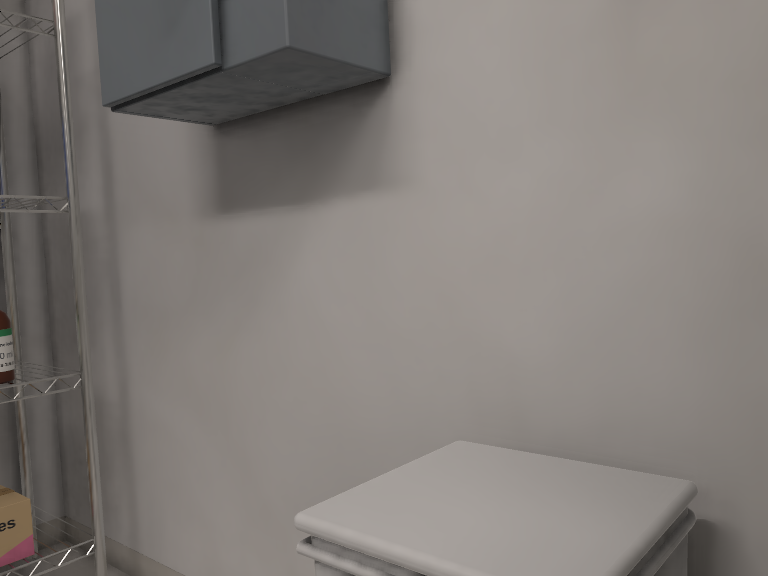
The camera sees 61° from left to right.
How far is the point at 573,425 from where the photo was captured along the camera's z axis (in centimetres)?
80.2

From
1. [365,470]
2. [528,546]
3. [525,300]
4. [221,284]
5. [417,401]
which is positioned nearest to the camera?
[528,546]

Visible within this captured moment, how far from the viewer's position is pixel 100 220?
5.036 ft

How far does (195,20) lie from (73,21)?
0.87 metres

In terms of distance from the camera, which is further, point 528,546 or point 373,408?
point 373,408

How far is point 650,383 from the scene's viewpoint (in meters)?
0.74

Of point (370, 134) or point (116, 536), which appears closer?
point (370, 134)

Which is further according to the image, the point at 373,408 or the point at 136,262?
the point at 136,262

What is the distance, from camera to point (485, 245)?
0.86m

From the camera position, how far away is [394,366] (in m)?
0.98

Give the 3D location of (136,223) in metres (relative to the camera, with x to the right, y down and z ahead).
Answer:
(-0.546, -0.142, 1.431)

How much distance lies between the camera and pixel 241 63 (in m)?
0.85

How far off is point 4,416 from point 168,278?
2.302 feet

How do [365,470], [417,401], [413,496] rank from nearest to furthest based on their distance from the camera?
[413,496], [417,401], [365,470]

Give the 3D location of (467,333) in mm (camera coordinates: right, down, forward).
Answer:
(115, 63, 893)

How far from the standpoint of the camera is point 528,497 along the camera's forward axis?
24.94 inches

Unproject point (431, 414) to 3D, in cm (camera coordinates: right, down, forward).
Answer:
(6.9, 18.4, 94.3)

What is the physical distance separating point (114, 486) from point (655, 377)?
134.5 centimetres

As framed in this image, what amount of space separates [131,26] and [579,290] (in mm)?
762

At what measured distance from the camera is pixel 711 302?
691mm

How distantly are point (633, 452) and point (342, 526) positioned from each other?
36.9 centimetres

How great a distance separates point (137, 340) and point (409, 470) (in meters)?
0.94

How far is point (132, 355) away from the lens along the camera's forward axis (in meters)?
1.49
